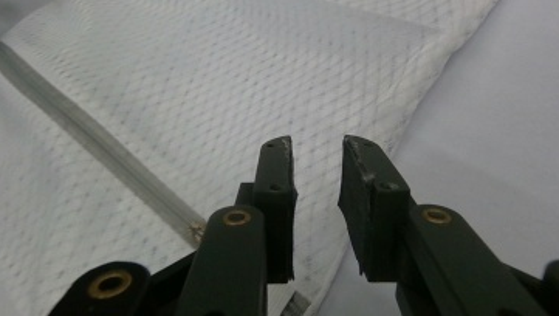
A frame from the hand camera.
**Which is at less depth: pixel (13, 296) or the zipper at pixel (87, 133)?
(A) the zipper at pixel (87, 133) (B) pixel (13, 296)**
B

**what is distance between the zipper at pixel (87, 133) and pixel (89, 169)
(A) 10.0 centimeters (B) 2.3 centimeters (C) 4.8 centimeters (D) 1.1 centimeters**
B

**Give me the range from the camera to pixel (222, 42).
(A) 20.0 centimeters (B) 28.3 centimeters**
A

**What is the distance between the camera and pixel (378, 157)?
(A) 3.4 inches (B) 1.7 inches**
A

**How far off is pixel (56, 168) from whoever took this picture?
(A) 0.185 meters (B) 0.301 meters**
A

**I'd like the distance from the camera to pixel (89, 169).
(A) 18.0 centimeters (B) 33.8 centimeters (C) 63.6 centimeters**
A

